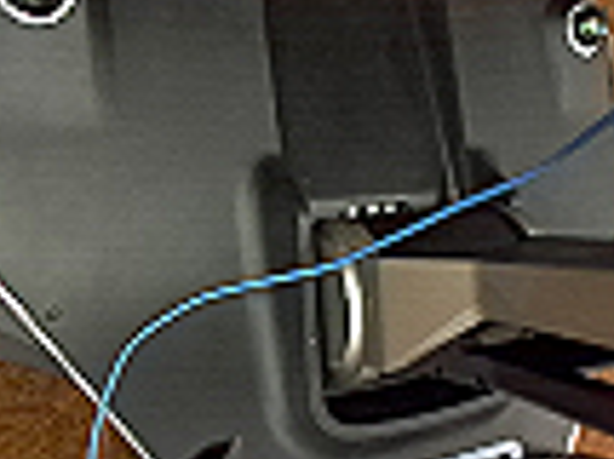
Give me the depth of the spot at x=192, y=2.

42.9 cm

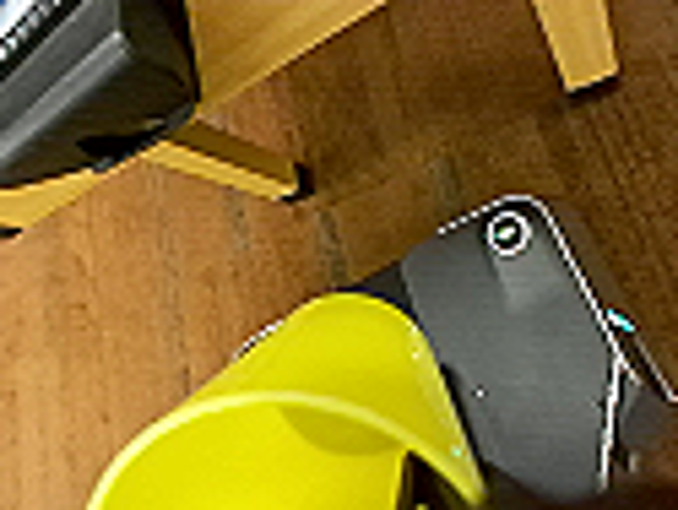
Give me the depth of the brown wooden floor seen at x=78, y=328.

187.9 cm

